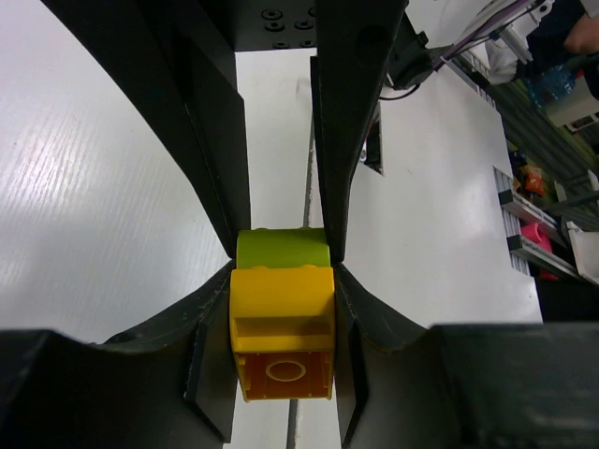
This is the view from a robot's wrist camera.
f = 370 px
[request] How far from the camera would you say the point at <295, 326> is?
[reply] 10.9 cm
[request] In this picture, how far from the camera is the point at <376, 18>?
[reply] 7.3 cm
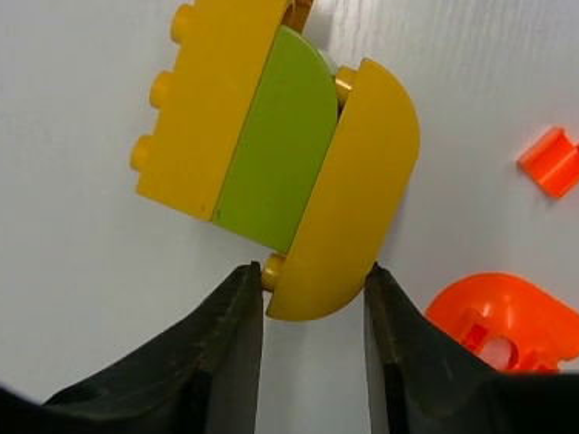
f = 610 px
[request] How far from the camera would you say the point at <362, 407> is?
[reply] 20.5 cm
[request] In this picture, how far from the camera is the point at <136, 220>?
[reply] 20.4 cm
